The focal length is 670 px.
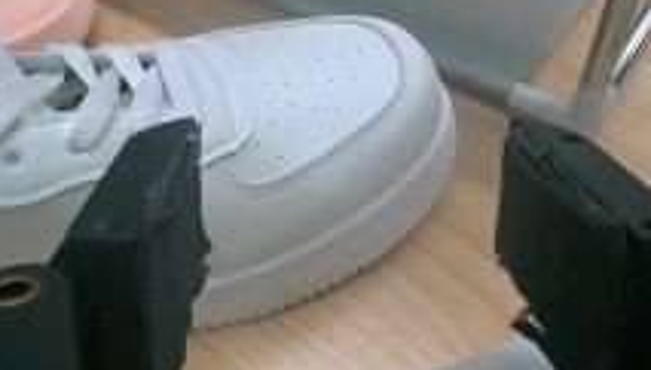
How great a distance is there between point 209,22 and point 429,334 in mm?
191

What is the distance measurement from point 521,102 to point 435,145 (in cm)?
6.6

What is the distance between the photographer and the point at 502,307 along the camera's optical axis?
22.7 centimetres

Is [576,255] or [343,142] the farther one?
[343,142]

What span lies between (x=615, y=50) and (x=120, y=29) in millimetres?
229

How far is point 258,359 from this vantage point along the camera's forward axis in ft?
0.72

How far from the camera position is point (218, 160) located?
0.19 metres

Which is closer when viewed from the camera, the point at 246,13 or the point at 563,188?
the point at 563,188

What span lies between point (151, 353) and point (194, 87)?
0.13 m

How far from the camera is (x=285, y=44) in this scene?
0.22 metres

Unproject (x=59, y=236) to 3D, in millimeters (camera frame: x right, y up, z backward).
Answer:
(-70, -14, -172)

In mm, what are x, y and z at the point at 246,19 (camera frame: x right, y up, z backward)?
(-40, 83, -327)

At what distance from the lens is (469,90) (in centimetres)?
28.8

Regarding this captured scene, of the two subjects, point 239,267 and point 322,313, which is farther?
point 322,313

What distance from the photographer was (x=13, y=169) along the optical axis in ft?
0.52

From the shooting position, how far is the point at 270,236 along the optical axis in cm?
20.1

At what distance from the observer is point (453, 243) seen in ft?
0.80
